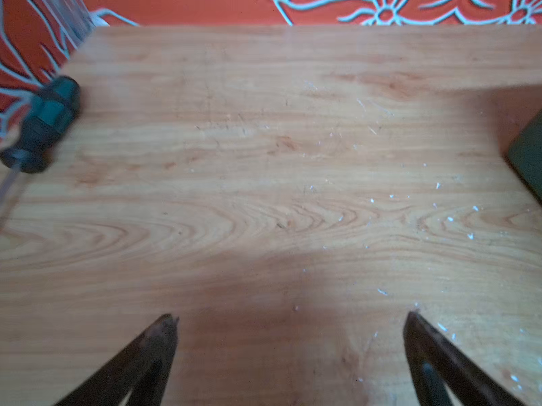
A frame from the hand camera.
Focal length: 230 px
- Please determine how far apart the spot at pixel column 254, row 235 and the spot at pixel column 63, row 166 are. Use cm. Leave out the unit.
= 19.7
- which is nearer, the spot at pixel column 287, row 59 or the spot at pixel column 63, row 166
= spot at pixel column 63, row 166
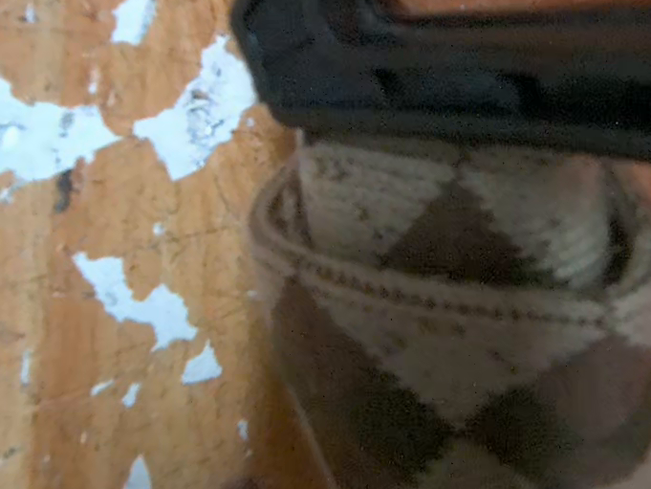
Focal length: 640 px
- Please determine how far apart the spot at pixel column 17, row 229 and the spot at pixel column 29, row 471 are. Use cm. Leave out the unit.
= 3.6
